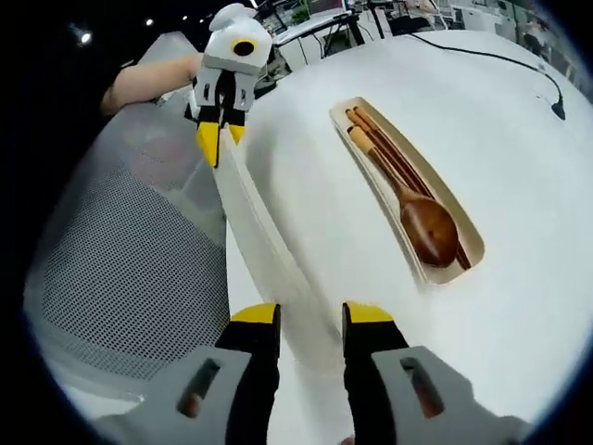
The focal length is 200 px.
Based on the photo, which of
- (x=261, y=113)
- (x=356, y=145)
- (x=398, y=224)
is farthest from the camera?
(x=261, y=113)

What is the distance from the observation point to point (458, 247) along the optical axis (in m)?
0.103

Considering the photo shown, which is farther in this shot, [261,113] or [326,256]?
[261,113]

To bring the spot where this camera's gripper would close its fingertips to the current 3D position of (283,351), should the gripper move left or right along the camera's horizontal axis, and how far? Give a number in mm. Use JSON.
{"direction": "left", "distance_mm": 31}

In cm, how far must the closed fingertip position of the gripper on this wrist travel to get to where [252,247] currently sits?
6.1

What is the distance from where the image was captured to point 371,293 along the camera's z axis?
134mm

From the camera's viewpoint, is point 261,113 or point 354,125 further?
point 261,113

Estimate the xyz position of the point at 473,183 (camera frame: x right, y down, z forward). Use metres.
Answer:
(0.152, -0.031, 0.129)

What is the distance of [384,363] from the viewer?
0.049m

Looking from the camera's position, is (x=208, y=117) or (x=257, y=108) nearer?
(x=208, y=117)

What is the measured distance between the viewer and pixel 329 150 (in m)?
0.227

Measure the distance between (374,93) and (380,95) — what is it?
0.015 meters

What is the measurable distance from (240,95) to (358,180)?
0.169 meters

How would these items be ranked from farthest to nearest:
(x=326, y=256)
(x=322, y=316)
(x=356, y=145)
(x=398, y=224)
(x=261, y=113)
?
(x=261, y=113)
(x=356, y=145)
(x=326, y=256)
(x=398, y=224)
(x=322, y=316)

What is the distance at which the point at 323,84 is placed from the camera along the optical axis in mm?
334

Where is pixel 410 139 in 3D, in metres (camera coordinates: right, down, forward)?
(0.115, -0.085, 0.182)

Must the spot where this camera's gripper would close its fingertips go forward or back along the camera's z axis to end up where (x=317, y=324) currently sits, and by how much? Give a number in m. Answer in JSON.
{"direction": "back", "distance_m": 0.034}

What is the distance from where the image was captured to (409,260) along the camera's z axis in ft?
0.434

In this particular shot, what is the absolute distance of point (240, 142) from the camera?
1.171ft

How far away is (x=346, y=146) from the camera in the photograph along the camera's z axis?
218 millimetres

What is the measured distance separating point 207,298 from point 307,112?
0.313 m

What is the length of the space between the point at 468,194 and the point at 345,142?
151 mm

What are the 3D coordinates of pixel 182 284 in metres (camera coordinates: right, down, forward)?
(-0.144, 0.078, 0.186)

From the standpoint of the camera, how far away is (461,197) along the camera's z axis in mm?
131

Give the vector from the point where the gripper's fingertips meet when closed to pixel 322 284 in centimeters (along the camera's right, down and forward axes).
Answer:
(0.2, 0.0, 2.7)

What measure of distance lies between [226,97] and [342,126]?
0.492 ft

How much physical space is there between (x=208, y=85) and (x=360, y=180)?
0.201 m
